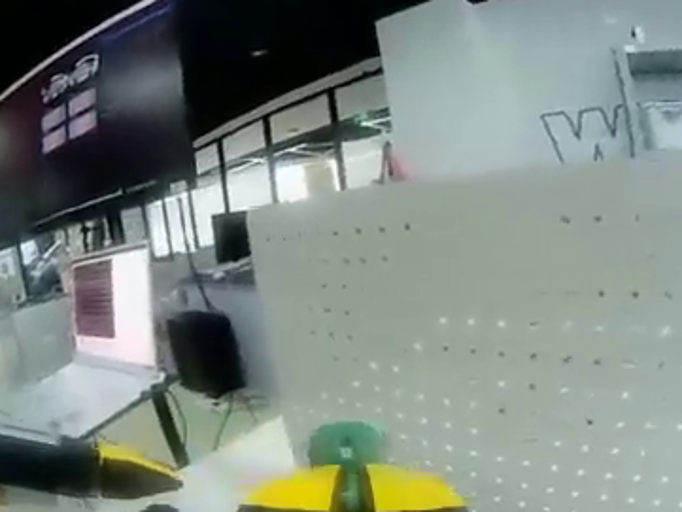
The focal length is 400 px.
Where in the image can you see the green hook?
(346, 444)

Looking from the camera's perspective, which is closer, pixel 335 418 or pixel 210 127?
pixel 335 418

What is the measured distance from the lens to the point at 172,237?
6.069m

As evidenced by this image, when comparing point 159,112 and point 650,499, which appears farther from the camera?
point 159,112

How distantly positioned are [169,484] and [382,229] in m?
0.258

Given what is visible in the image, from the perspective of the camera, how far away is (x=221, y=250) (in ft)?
9.632

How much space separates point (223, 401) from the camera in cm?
258.3

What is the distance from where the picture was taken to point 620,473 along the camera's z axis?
0.228 m

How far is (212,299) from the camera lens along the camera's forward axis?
9.209ft

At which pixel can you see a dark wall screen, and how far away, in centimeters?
(87, 118), 56.2 centimeters

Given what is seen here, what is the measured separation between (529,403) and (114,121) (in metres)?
0.677

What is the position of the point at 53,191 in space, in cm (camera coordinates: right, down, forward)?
(-53.3, -12.8, 59.9)

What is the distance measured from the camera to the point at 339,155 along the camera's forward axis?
4.286m

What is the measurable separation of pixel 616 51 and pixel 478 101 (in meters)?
1.104

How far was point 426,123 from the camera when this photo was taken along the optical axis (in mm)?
2769

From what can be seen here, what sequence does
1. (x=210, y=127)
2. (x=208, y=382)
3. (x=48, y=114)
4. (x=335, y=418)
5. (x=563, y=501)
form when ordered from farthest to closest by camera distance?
(x=210, y=127) → (x=208, y=382) → (x=48, y=114) → (x=335, y=418) → (x=563, y=501)

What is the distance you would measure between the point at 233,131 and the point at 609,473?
5.804 metres

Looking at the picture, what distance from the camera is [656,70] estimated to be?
158.4cm

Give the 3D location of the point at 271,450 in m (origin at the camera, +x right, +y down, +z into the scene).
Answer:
(-0.113, 0.311, 0.582)
